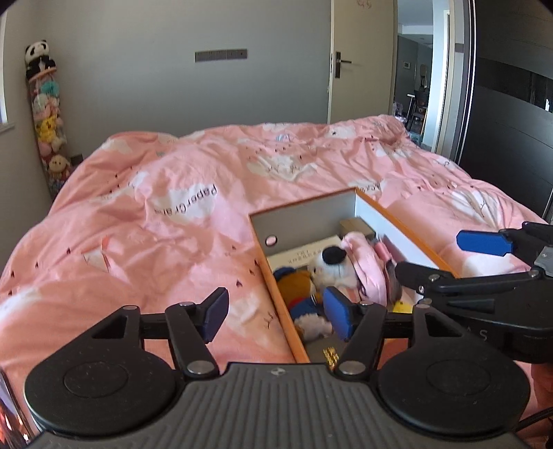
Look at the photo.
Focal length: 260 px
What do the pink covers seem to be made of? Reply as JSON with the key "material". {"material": "fabric"}
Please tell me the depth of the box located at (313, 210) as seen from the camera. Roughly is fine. Approximately 0.5 m
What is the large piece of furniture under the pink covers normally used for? Sleeping or resting
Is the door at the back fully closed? No, it's open.
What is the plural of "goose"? Geese
